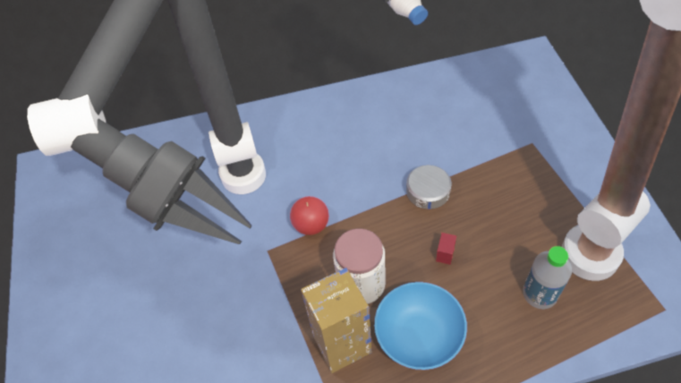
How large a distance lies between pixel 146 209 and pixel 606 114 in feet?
5.72

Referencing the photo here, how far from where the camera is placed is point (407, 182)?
1172mm

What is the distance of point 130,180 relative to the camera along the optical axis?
78.4 cm

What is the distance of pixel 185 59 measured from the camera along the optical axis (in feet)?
7.69

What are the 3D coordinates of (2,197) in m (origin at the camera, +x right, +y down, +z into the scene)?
(-1.090, 0.019, 2.032)

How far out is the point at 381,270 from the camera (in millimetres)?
1004

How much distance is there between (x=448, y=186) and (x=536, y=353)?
33.7 centimetres

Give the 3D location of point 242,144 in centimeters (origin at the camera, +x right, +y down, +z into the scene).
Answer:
(-17.7, -8.5, 112.7)

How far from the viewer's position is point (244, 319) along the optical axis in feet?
3.51

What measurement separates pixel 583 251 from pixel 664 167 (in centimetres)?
109.1

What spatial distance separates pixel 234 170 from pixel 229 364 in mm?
362

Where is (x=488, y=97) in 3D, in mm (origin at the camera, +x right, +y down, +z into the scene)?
(320, -202, 1323)

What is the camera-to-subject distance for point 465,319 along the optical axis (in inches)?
39.29

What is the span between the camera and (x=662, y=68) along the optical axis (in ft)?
2.34

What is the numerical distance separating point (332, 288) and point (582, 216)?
1.375ft

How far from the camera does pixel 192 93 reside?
224.2 centimetres

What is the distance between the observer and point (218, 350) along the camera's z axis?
104.3 cm
